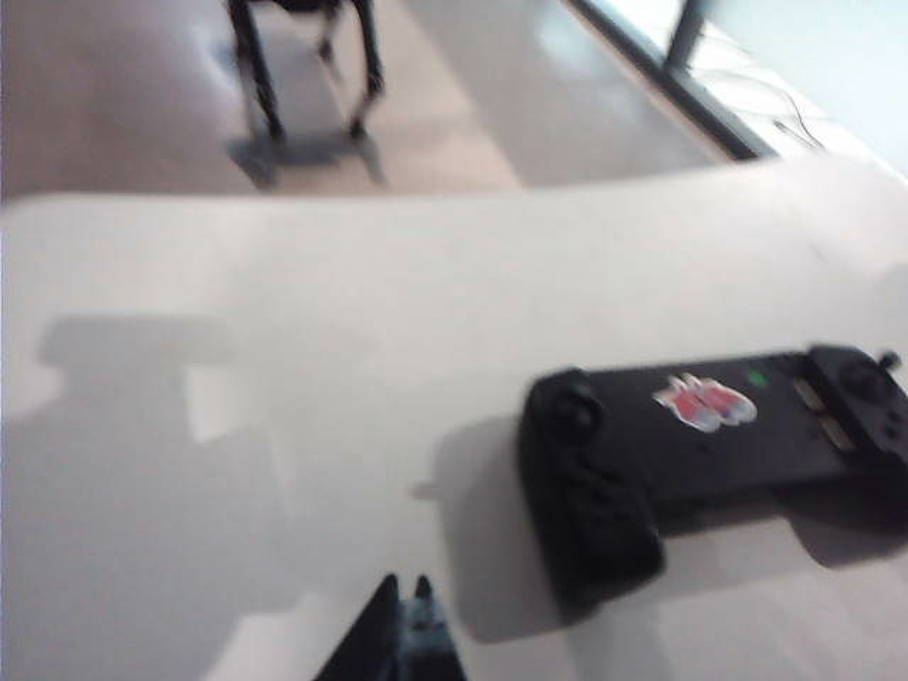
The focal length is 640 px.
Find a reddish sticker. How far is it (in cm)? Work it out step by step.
Pixel: (707, 405)
Edge pixels: (669, 386), (741, 422)
Span in pixels = sqrt((741 - 669)^2 + (422 - 386)^2) = 80 px
Physical span: about 4.0 cm
Distance from the camera = focal length * physical span / span in pixels = 640 * 4.0 / 80 = 32.0 cm
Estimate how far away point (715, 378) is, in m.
0.351
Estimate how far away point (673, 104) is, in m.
2.239
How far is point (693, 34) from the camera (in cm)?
217.0
